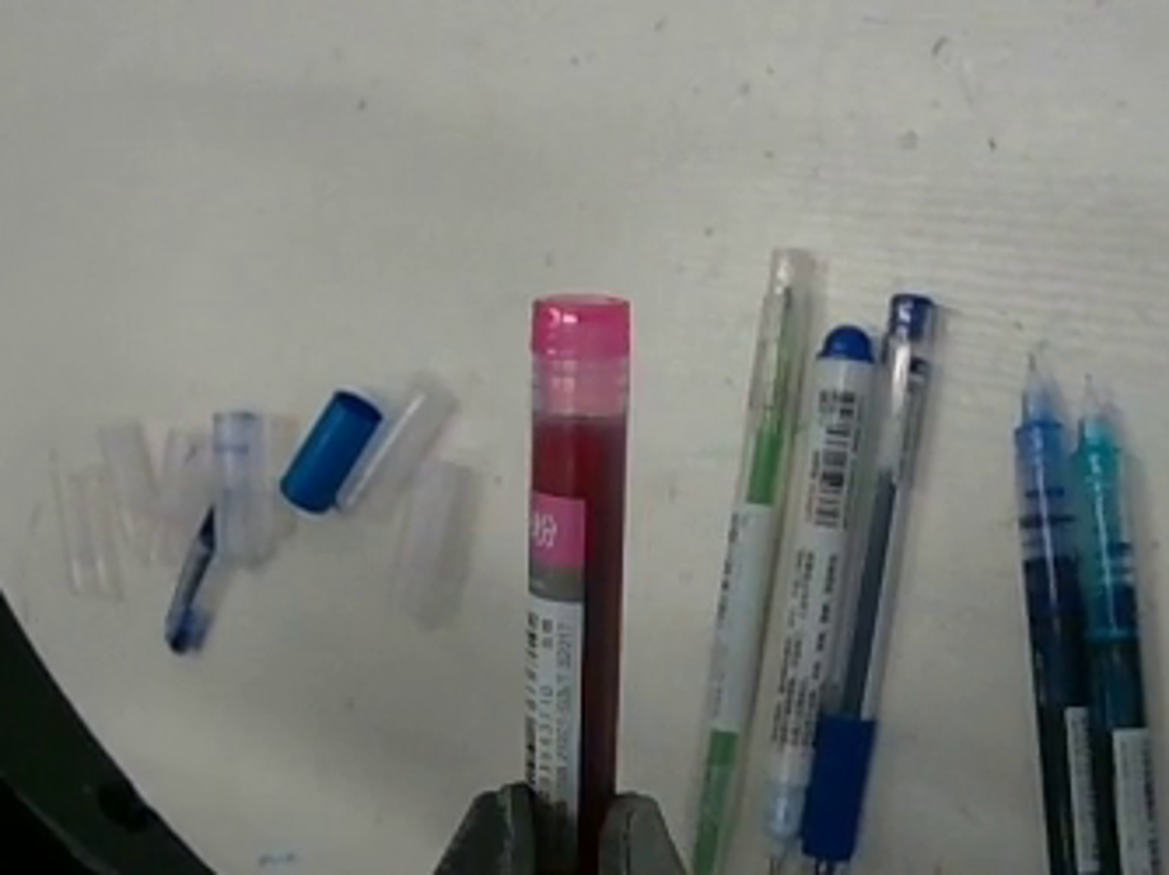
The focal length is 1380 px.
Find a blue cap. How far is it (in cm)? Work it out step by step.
Pixel: (348, 421)
Edge pixels: (298, 504), (363, 396)
Size in pixels = sqrt((363 - 298)^2 + (504 - 396)^2) = 126 px
True size ≈ 3.4 cm
Distance from the camera = focal length * true size / size in pixels = 1380 * 3.4 / 126 = 37.2 cm
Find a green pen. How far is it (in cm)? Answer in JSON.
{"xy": [789, 306], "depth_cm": 28.7}
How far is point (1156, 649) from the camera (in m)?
0.244
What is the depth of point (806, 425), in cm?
28.5
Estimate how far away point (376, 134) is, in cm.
36.1
